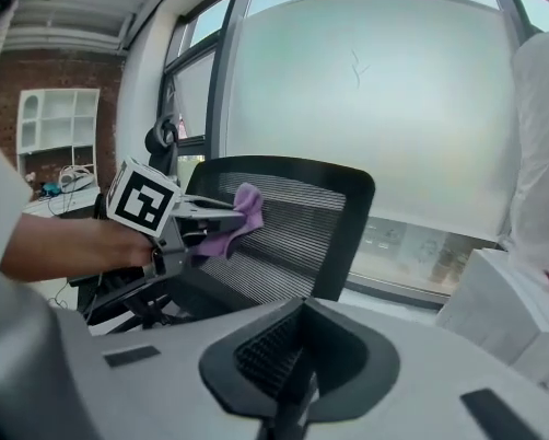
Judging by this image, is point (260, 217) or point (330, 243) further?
point (260, 217)

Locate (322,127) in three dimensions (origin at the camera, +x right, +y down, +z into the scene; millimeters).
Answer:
(218, -450, 711)

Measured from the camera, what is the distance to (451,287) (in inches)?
23.49

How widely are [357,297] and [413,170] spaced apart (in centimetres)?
65.8

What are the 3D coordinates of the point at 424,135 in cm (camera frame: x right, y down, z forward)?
(61.2, -36.1, 46.7)

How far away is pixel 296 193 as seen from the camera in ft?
0.923

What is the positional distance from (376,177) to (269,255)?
0.633m

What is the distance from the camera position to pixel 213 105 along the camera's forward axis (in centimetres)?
90.2

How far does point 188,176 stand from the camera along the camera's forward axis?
152.9cm

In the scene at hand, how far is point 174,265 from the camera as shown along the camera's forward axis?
229mm

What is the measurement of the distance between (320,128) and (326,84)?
22.5 cm

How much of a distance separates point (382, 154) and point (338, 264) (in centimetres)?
64.4

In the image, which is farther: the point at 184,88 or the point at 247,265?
the point at 184,88

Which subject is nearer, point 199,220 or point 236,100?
point 199,220

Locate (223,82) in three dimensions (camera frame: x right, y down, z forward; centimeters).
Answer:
(-36.2, -87.6, 88.5)

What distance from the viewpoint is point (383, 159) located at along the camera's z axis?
0.599 m

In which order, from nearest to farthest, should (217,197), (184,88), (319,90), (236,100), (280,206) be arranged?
(280,206), (217,197), (319,90), (236,100), (184,88)

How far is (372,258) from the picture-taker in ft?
2.812

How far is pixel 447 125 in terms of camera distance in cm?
39.4

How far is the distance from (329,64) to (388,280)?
118.9cm

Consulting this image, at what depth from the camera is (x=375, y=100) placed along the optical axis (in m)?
0.538

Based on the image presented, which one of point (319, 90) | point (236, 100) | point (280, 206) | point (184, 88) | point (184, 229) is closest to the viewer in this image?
point (184, 229)

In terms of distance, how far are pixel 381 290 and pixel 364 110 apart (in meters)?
0.869
